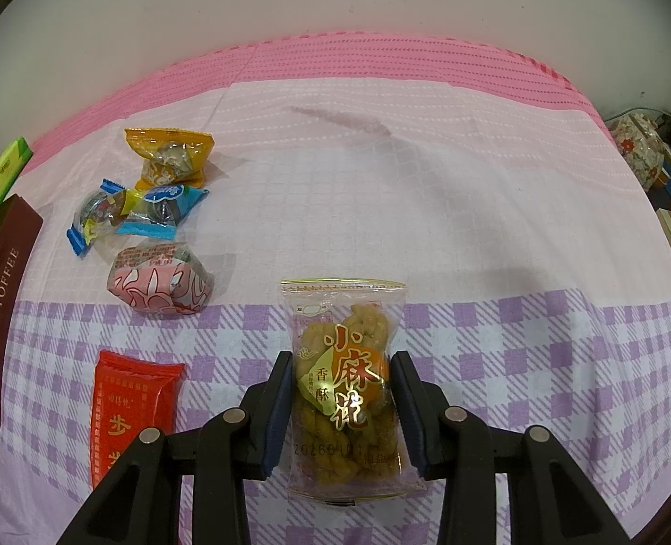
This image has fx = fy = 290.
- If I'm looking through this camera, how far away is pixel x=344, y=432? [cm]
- approximately 9 cm
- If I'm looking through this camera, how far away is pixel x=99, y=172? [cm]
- approximately 21 cm
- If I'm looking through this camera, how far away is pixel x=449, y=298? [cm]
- approximately 14 cm
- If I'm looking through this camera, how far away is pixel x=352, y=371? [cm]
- approximately 10 cm
